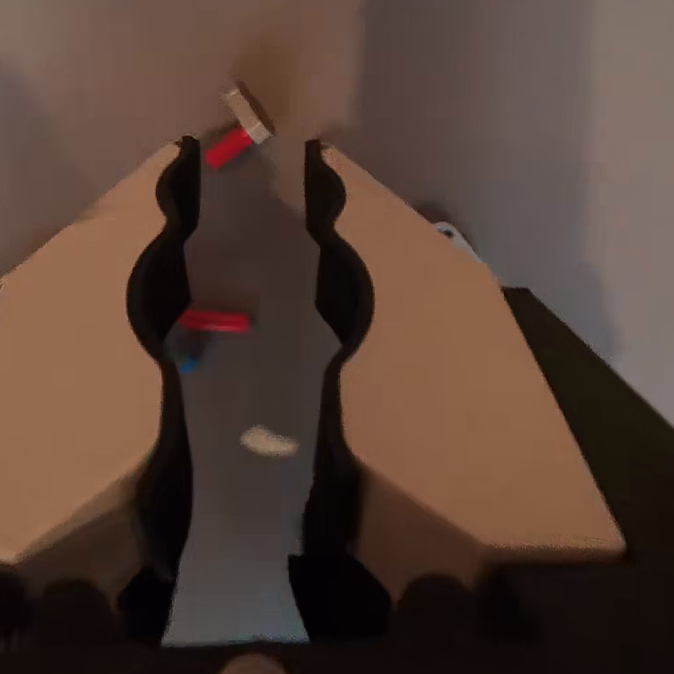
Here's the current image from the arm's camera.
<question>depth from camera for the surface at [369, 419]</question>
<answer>Approximately 3.2 in.</answer>
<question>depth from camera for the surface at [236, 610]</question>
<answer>Approximately 6.6 in.</answer>
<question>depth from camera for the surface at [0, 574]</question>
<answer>Approximately 2.5 in.</answer>
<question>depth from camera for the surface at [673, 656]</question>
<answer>Approximately 2.6 in.</answer>
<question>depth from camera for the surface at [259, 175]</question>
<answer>Approximately 6.3 in.</answer>
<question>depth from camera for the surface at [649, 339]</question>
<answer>Approximately 6.2 in.</answer>
